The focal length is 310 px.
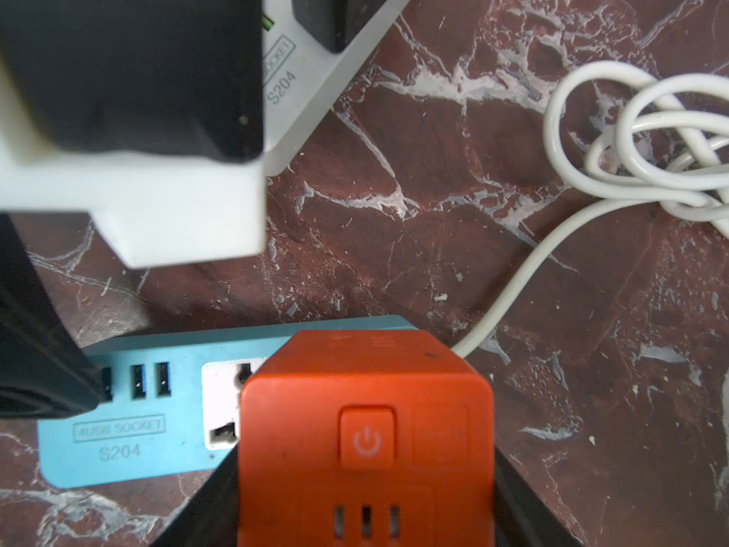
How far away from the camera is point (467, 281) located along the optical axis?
6.90 inches

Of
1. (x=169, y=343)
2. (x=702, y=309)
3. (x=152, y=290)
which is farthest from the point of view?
(x=702, y=309)

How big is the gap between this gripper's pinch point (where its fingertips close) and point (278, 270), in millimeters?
94

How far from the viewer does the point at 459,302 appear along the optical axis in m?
0.175

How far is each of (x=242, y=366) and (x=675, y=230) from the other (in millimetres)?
263

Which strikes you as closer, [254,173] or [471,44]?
[254,173]

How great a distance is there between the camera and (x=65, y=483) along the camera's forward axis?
0.394 ft

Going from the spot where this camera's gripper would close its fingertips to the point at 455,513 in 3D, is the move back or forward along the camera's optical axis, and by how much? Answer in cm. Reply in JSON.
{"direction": "back", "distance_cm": 2.5}

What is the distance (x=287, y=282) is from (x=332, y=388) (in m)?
0.100

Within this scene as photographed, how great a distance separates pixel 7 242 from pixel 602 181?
24.0cm

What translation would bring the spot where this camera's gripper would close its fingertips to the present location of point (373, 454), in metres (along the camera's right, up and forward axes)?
(0.002, 0.012, -0.027)

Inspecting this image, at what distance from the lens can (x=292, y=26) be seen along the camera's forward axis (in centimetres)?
13.2

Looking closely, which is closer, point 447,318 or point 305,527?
point 305,527

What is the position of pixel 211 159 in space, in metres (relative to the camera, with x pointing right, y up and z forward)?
(-0.025, 0.017, 0.049)

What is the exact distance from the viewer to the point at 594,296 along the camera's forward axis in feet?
0.614

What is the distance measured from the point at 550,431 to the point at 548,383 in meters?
0.026

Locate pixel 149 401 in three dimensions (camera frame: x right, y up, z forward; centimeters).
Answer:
(-8.7, -4.8, 12.4)

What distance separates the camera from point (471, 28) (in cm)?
17.5

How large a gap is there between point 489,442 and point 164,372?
0.124 meters

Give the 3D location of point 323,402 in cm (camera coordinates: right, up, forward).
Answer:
(-0.9, -2.7, 6.9)

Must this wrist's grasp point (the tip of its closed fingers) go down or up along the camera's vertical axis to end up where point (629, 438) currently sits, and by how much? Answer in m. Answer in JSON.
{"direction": "down", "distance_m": 0.045}

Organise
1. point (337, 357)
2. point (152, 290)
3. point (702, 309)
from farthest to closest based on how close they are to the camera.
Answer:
point (702, 309), point (152, 290), point (337, 357)

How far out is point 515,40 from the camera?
0.179 metres

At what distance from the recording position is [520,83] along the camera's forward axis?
0.588 ft

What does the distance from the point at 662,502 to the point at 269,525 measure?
25.5cm

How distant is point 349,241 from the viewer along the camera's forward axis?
0.166 m

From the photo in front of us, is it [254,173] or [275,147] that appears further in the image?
[275,147]
